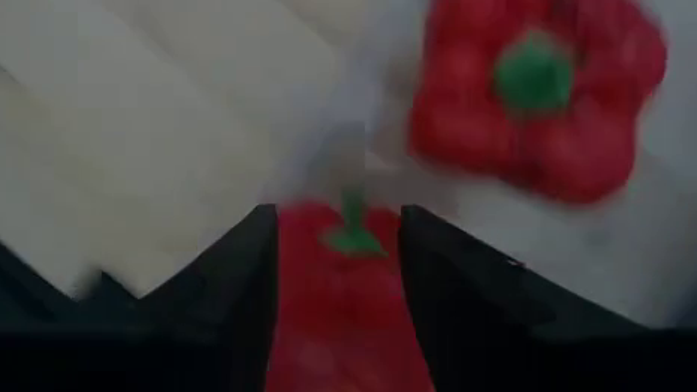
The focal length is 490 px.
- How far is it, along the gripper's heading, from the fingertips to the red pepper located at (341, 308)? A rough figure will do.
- About 2 cm.
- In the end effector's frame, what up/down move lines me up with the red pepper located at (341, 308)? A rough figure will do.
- Down: 4 cm.
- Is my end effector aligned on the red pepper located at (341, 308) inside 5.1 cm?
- Yes.
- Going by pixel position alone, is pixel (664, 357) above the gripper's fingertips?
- No.
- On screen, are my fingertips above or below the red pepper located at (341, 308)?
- Above.
